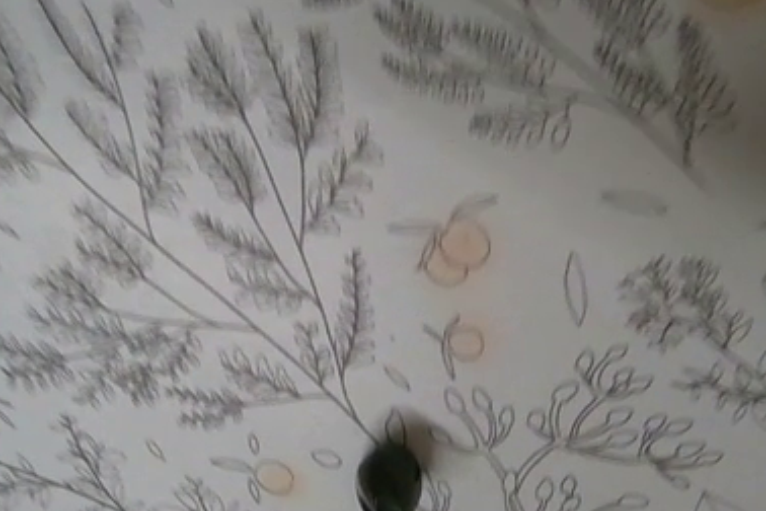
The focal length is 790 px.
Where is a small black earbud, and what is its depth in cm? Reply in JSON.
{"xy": [392, 469], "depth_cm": 16.1}
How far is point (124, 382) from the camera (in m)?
0.17
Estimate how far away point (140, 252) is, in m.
0.16
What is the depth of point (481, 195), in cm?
14.0
